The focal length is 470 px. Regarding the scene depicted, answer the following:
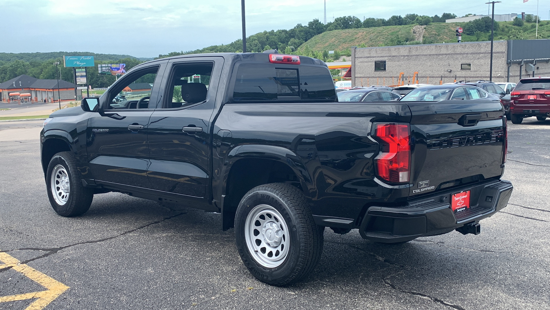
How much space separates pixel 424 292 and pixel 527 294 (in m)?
0.76

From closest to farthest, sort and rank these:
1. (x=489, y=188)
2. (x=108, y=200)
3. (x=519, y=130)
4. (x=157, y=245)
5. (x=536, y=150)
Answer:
(x=489, y=188) < (x=157, y=245) < (x=108, y=200) < (x=536, y=150) < (x=519, y=130)

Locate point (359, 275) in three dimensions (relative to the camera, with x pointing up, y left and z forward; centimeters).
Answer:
(-104, -73, 405)

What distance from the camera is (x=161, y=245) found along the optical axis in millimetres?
4871

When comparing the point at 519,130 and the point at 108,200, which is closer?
the point at 108,200

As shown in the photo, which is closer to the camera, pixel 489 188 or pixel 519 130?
pixel 489 188

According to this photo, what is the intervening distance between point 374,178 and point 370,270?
1.26 m

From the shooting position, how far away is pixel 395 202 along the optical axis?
10.7 feet

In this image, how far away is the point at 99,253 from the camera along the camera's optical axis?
182 inches

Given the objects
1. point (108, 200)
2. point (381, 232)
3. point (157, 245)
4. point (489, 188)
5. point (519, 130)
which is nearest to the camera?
point (381, 232)

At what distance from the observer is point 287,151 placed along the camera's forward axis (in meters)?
3.67

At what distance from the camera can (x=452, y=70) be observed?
59094 mm

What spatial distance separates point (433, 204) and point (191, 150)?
7.33 feet

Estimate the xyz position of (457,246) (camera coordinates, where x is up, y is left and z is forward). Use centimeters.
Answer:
(-93, -186, 477)

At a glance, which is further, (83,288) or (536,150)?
(536,150)

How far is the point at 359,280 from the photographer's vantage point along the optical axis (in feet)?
12.8

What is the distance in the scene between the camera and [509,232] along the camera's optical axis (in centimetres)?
518

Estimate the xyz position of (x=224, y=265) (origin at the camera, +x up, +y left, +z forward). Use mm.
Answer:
(-1017, 462, 4297)

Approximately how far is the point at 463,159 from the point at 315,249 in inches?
54.4

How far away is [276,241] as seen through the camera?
12.6 ft

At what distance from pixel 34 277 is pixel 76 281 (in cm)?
41

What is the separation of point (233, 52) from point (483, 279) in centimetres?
306

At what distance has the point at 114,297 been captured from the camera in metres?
3.60
